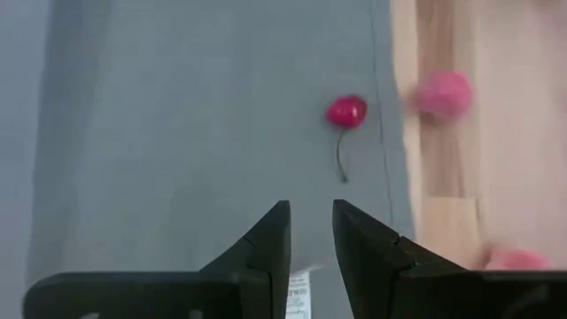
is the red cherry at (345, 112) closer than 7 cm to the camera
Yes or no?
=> No.
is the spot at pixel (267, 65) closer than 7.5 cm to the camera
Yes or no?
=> No.
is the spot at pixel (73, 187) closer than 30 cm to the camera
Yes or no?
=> Yes.
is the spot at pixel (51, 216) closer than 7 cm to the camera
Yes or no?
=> No.
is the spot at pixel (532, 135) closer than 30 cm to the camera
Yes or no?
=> Yes.
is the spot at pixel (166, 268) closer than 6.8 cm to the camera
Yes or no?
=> No.
